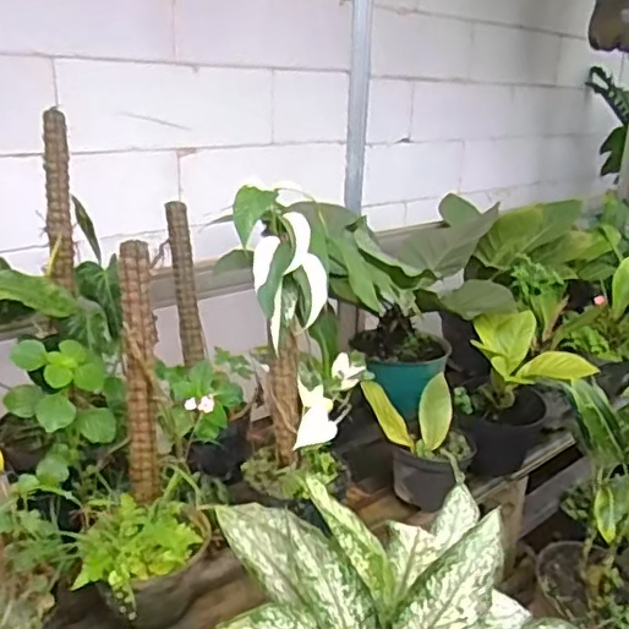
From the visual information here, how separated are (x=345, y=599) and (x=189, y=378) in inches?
22.36

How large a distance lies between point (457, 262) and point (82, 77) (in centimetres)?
96.5

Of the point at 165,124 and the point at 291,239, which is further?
the point at 165,124

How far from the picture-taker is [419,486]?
4.286 feet

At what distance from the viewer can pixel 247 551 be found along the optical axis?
2.575 feet

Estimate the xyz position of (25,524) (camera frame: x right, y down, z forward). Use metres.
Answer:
(-0.328, 0.240, 0.835)

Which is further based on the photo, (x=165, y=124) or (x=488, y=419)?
(x=165, y=124)

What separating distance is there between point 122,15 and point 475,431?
120.6 cm

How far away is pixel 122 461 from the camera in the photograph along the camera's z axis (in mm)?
1043

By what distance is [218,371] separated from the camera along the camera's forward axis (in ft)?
4.645

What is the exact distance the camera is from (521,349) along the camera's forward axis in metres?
1.443

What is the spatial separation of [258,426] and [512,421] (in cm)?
51.9

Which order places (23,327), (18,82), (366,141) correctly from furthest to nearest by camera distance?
1. (366,141)
2. (18,82)
3. (23,327)

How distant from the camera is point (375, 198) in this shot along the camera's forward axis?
2.421 meters

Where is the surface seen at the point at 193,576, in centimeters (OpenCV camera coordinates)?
(-17.1, 37.6, 102.7)

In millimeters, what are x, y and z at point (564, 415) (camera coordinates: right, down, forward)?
(576, 233, 1594)

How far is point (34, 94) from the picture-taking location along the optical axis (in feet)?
5.232

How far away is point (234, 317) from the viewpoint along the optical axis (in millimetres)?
1503

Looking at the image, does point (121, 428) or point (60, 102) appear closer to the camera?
point (121, 428)

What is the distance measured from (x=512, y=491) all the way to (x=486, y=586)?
0.889 m

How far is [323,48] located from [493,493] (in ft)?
4.431

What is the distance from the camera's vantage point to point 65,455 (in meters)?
1.025

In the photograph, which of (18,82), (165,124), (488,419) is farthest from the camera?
(165,124)
